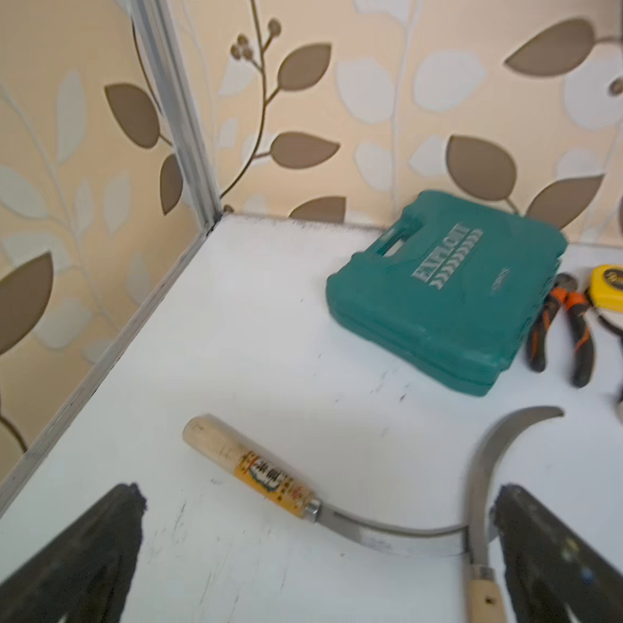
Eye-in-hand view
<question>What is the full left/right, up/down, forward/back move of the jaws toward the small curved grey-bladed sickle at column 401, row 541 in metres? Answer in JSON. Use signs: + is left and down and forward.</question>
<answer>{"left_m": -0.06, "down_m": 0.18, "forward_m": 0.10}</answer>
<question>Measure the gap from the fingertips to the yellow tape measure. I need it in metres. Answer in JSON.</question>
<answer>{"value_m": 0.45}</answer>
